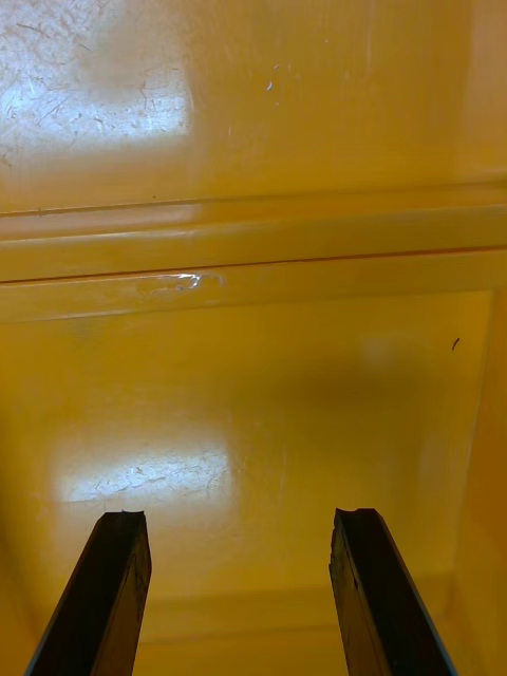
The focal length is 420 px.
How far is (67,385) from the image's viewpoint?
0.758 ft

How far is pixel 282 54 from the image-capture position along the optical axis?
0.598 ft

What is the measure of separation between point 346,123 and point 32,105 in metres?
0.144

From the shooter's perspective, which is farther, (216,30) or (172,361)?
(172,361)

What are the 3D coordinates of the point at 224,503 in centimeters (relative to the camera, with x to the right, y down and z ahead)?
(-1.2, 11.2, 26.3)

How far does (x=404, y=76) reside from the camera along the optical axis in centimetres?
18.7

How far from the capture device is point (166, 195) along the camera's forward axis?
0.657 ft

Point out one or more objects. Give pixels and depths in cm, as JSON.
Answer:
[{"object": "yellow bin", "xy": [255, 370], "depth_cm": 23.2}]

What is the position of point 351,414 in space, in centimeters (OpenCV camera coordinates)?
(6.4, 5.1, 24.5)

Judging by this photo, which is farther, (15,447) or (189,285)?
(15,447)

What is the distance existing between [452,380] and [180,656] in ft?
0.894

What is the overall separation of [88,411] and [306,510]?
15.1cm

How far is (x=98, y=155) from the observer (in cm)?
19.3

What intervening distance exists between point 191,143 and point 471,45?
133 mm

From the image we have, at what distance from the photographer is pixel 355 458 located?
255mm

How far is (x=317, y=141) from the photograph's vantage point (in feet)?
0.638

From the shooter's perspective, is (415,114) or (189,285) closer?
(189,285)

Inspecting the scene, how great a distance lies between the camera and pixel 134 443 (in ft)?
0.804
